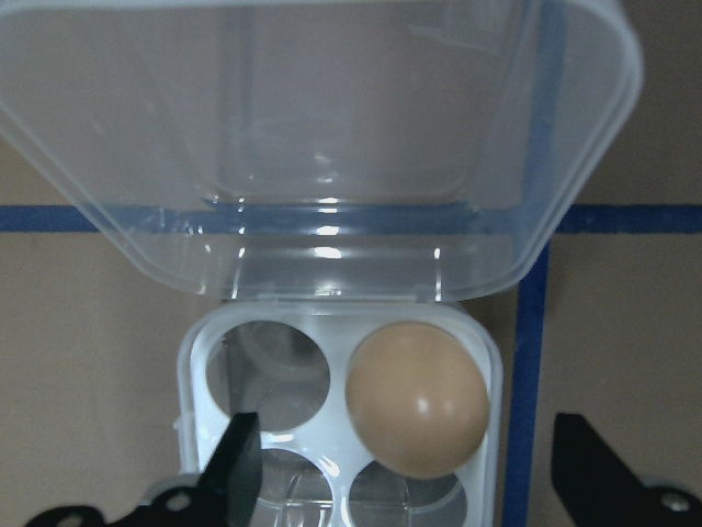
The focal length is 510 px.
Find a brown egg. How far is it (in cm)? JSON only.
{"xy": [418, 405], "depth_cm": 13.4}
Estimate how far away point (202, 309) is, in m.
0.194
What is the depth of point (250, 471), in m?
0.121
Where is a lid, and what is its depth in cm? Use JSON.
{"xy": [283, 148], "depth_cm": 18.0}
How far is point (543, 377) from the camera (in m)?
0.193
